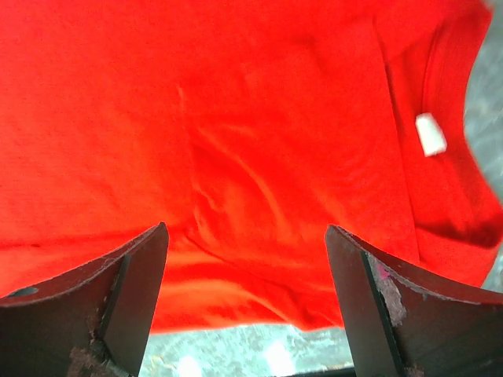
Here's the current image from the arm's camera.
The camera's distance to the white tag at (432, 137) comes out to 218 millimeters.
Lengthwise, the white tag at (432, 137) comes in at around 31 millimeters.
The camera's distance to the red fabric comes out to 241 millimeters.
